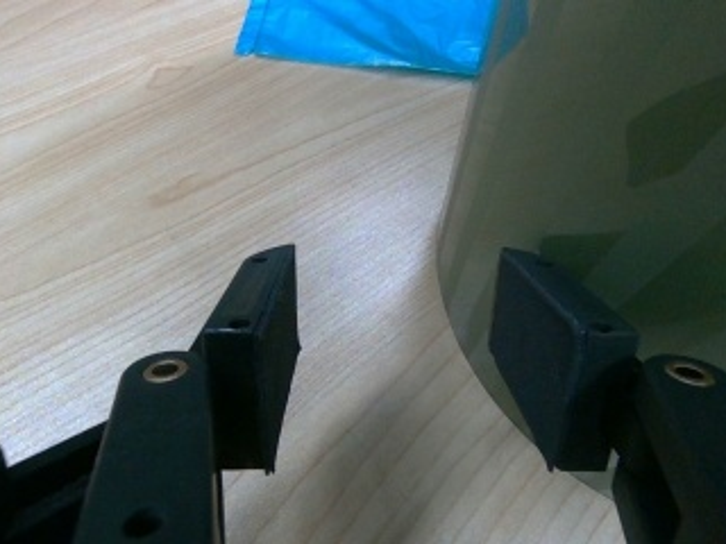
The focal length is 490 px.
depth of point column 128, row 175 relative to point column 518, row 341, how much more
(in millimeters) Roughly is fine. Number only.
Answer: 85
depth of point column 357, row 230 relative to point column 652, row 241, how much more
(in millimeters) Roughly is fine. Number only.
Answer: 97
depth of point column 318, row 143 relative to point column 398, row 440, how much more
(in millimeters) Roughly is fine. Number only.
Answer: 55
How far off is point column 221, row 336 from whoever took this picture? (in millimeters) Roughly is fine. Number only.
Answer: 74
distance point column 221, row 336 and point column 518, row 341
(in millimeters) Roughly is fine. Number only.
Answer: 54
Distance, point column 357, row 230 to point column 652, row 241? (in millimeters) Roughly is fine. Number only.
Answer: 109
